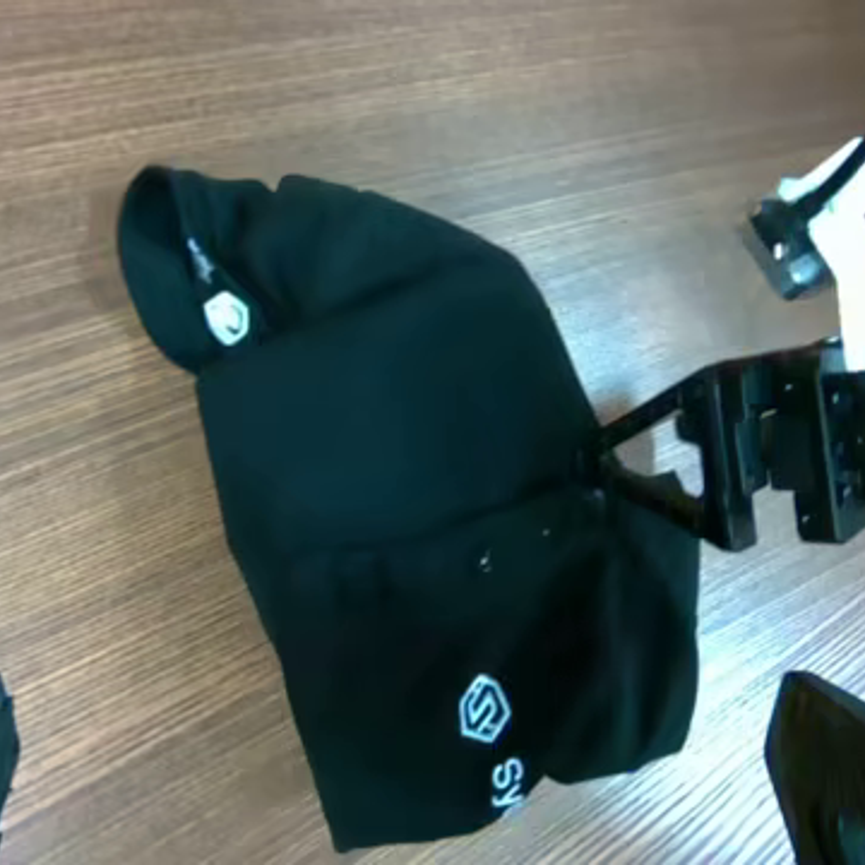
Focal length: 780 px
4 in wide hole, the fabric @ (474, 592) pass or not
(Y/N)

N

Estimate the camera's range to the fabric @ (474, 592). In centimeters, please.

around 27.3 cm

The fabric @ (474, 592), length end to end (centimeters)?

around 23.2 cm

